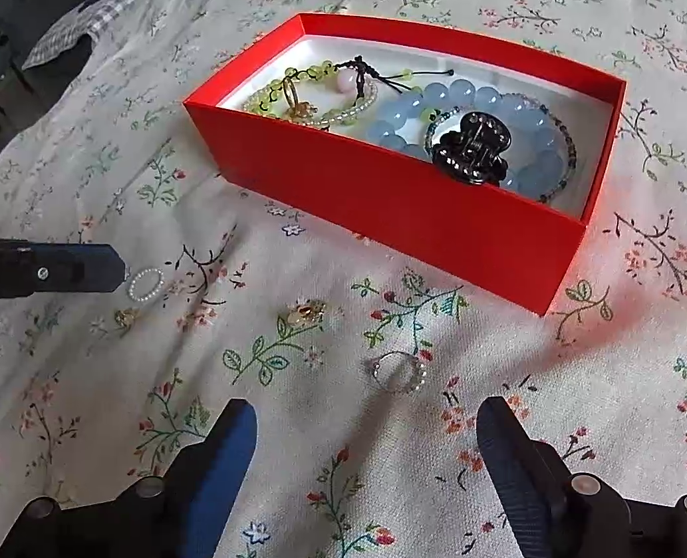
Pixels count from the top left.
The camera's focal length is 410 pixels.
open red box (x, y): <400, 205>
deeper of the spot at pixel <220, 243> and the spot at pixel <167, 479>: the spot at pixel <220, 243>
